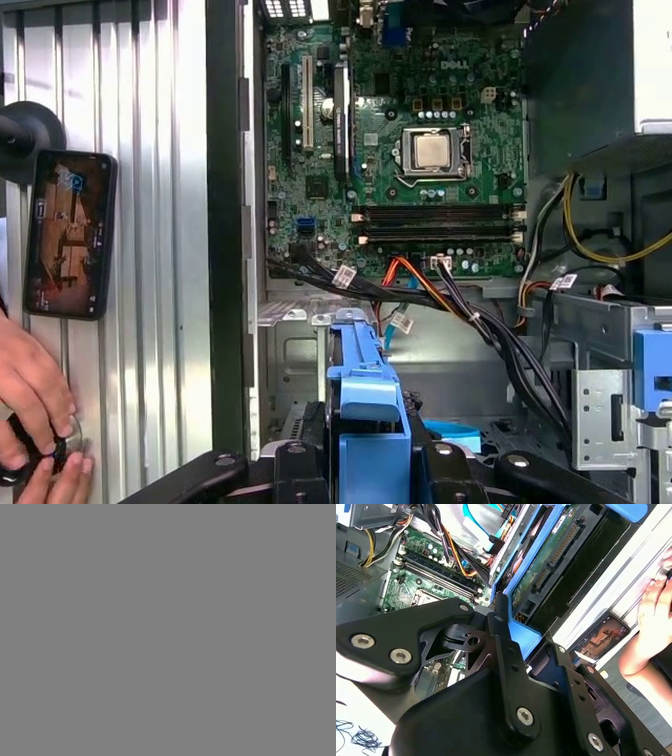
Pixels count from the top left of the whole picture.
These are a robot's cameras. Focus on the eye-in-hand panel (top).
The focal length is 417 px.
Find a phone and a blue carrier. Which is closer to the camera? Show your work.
Phone: at (69, 232), depth ≈ 40.7 cm
Blue carrier: at (368, 403), depth ≈ 12.1 cm
Comparison: 12.1 < 40.7
Closer: blue carrier
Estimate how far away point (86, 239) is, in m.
0.407
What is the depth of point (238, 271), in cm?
24.0
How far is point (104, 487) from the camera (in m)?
0.422
